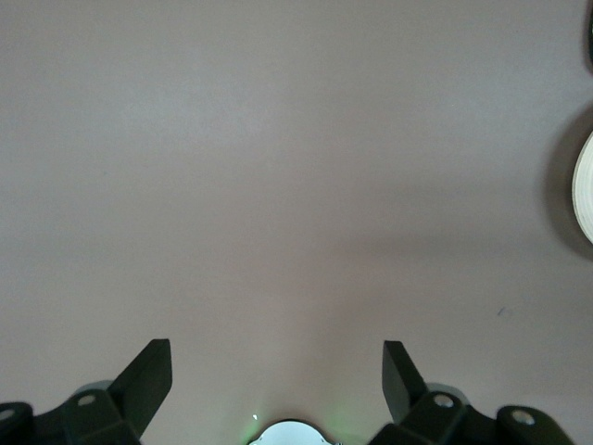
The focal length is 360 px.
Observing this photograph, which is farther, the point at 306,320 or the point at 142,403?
the point at 306,320

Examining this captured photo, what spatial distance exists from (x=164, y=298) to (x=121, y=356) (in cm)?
16.1

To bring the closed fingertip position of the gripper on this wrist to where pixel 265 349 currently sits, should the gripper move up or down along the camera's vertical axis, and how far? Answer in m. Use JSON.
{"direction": "down", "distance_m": 0.176}

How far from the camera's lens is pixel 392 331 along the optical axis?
0.672 meters

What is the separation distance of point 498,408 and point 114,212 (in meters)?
0.820

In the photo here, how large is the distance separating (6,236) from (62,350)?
245 millimetres

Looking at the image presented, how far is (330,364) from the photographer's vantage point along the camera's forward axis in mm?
693

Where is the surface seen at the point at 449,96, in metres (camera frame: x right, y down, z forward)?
(0.242, -0.209, 0.575)

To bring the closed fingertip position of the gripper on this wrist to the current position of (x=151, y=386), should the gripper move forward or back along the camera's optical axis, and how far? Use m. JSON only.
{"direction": "back", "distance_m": 0.033}

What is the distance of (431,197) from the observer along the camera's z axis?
0.613m

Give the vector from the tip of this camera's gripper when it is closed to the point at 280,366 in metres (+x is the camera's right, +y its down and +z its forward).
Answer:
(-0.027, 0.211, 0.534)

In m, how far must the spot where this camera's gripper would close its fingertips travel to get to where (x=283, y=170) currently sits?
0.475

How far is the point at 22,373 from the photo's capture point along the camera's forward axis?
727 mm

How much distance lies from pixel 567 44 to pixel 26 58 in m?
0.866

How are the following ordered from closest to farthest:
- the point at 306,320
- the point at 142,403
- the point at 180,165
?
the point at 142,403 < the point at 180,165 < the point at 306,320

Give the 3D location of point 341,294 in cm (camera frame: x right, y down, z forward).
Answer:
(7.7, 12.4, 66.0)

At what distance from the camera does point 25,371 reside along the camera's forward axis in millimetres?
726

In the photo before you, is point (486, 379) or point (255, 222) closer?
point (255, 222)

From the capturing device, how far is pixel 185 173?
24.46 inches

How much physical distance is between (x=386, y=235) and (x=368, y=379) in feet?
0.957

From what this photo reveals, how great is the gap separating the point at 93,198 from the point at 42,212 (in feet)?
0.338

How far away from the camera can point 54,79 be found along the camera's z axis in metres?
0.595

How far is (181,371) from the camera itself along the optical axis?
710 millimetres

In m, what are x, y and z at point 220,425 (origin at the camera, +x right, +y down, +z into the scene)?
(-0.162, 0.411, 0.735)

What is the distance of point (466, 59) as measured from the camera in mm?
562

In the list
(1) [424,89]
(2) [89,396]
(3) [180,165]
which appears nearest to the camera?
(2) [89,396]

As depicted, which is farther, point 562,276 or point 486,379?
point 486,379
